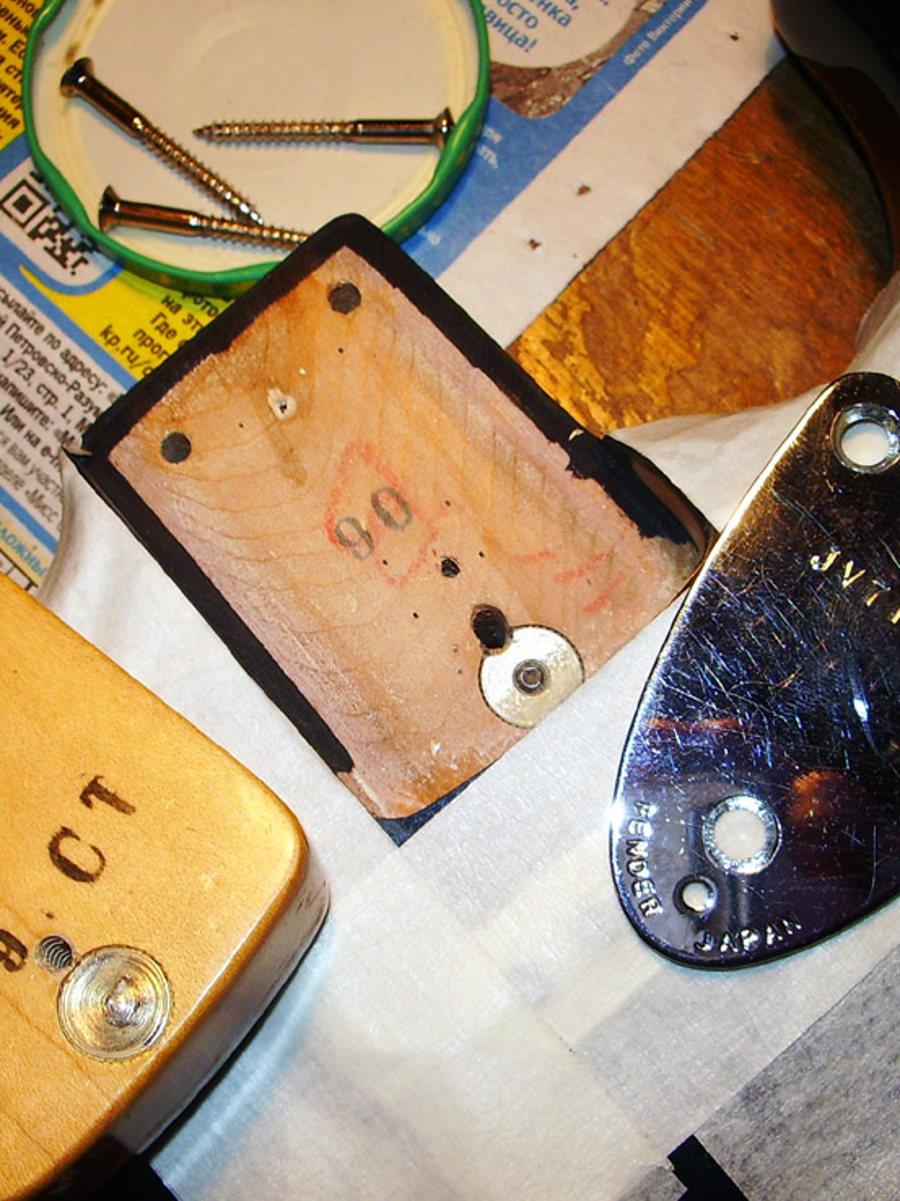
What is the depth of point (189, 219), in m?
0.279
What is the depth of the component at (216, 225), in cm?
28.3
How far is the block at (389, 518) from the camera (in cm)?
22.4
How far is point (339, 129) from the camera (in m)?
0.272
